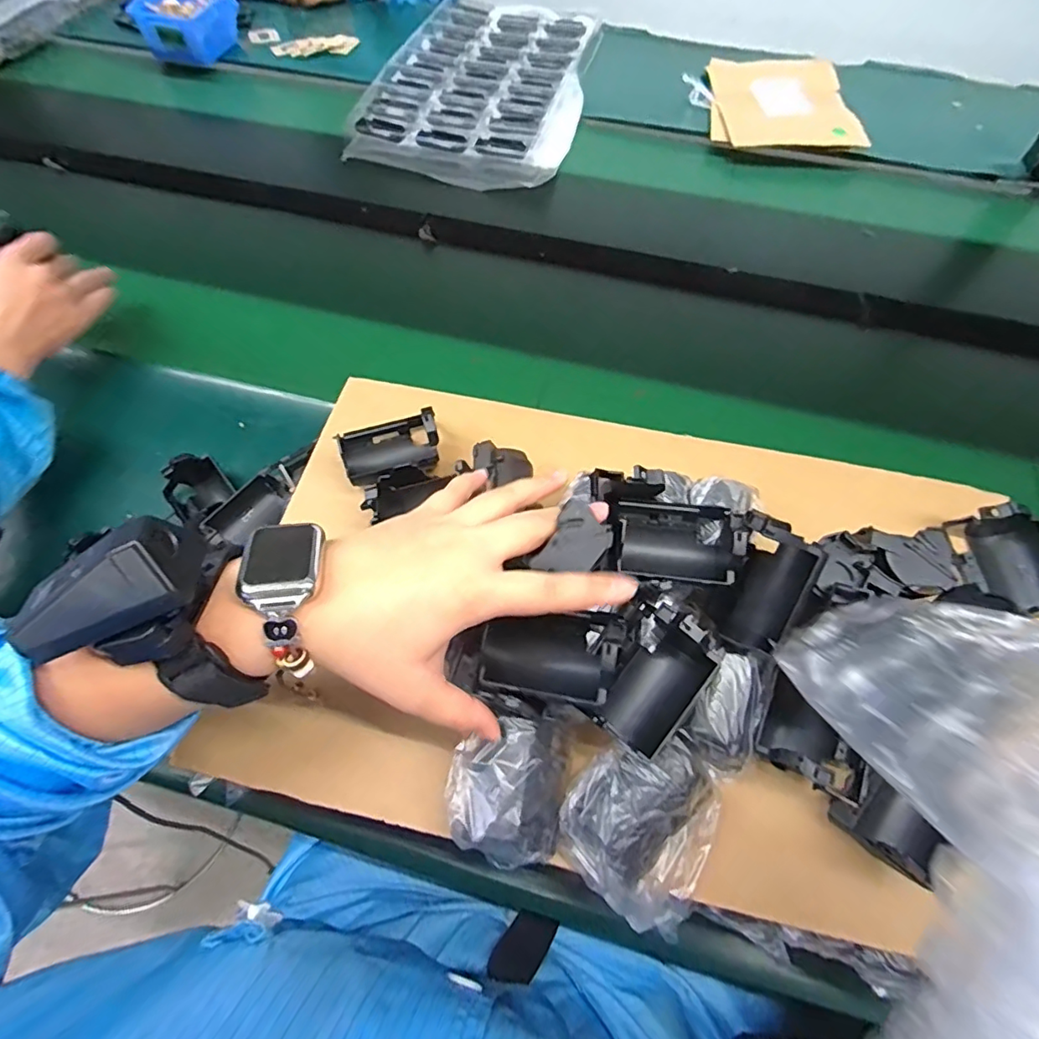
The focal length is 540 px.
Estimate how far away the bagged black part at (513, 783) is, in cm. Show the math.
Endpoints: (505, 717), (505, 869)
True span ≈ 8.1 cm
Apparent span = 869 - 717 = 152 px
Distance = focal length · true span / apparent span = 540 · 8.1 / 152 = 28.8 cm
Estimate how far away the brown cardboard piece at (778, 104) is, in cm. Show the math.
Endpoints: (710, 128), (864, 127)
True span ≈ 24.3 cm
Apparent span = √((864 - 710)² + (128 - 127)²) = 154 px
Distance = focal length · true span / apparent span = 540 · 24.3 / 154 = 85.2 cm
